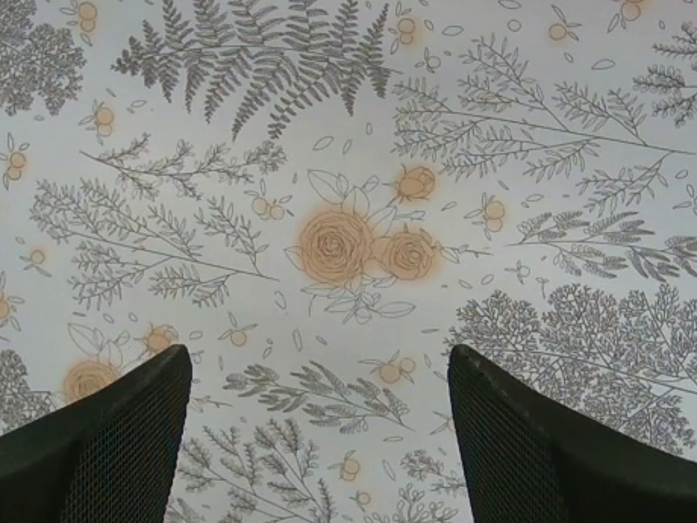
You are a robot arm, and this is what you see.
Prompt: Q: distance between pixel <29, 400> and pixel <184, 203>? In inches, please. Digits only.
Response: 6.2

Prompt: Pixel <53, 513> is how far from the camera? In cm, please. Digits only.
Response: 7.3

